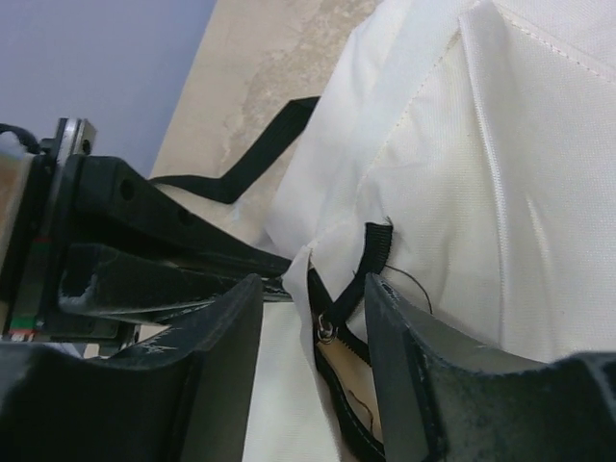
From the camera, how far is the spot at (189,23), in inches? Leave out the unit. 16.9
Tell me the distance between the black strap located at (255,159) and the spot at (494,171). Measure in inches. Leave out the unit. 9.1
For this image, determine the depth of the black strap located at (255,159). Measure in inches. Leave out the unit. 13.5
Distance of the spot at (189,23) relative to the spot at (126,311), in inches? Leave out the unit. 16.1
